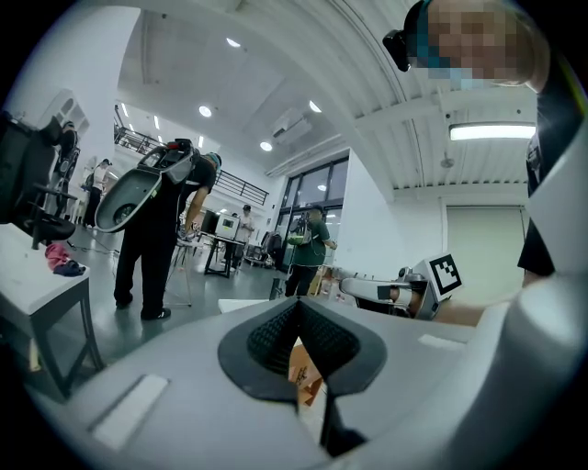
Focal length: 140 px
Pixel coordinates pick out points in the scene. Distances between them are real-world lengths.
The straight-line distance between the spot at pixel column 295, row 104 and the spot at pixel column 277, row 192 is 3.7 m.
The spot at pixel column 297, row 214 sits 5.4 m from the camera.
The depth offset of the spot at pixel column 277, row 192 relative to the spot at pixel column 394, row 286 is 6.1 m.
